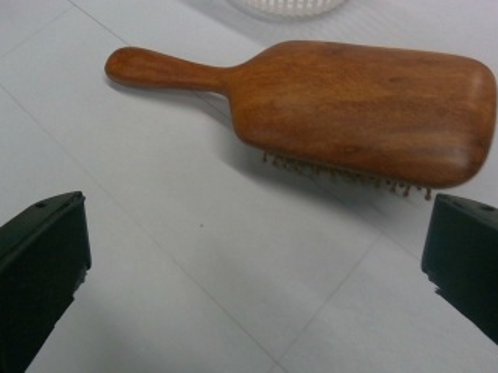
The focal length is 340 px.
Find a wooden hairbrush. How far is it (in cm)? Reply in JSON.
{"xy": [371, 112], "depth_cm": 16.6}
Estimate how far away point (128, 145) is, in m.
0.231
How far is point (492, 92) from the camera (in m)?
0.159
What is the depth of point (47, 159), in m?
0.232
